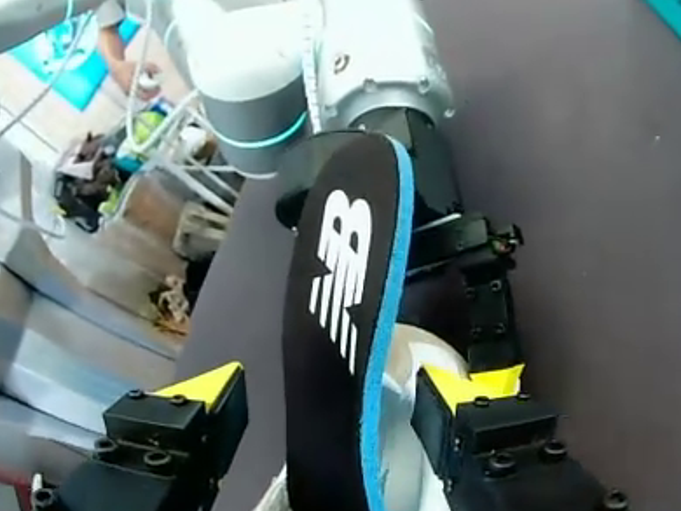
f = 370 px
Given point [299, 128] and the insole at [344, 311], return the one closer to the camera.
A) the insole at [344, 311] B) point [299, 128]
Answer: A
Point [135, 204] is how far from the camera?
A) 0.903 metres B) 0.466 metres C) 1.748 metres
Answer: C
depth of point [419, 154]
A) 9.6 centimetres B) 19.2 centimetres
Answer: B
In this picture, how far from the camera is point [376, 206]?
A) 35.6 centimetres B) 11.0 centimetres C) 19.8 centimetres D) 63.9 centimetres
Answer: B
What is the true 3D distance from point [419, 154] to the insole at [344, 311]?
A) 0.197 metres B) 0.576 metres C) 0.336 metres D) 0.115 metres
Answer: D
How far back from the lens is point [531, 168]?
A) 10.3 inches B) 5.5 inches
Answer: A
